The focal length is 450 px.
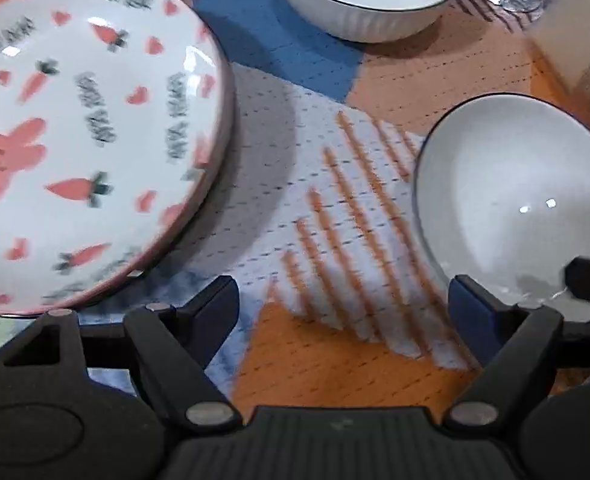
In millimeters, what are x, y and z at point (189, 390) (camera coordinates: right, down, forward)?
(-18, 26, 73)

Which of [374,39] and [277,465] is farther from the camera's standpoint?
[374,39]

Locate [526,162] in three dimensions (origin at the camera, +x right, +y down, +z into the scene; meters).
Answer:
(0.117, -0.037, 0.204)

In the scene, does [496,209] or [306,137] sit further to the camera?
[306,137]

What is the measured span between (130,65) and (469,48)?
226 millimetres

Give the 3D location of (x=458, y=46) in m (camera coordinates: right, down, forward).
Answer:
(0.114, -0.134, 0.278)

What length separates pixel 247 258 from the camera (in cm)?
23.0

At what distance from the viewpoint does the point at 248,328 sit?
0.219 metres

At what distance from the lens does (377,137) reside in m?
0.253

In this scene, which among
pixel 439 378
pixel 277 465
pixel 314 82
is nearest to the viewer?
pixel 277 465

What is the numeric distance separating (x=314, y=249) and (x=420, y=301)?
61 millimetres

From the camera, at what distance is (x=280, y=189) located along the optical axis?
24.2cm

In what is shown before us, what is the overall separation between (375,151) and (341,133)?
2.2 centimetres

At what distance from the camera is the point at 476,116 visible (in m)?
0.198

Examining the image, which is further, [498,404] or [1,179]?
[1,179]

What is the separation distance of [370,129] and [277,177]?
62mm

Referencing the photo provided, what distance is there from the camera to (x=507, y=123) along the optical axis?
0.202m

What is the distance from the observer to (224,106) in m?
0.199

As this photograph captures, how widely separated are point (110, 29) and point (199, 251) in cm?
14.4

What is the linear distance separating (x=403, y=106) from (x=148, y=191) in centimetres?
15.9

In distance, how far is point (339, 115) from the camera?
25.7cm

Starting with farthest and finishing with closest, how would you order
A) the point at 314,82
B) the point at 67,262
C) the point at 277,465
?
the point at 314,82 → the point at 67,262 → the point at 277,465

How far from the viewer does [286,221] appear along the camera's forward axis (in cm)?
23.6
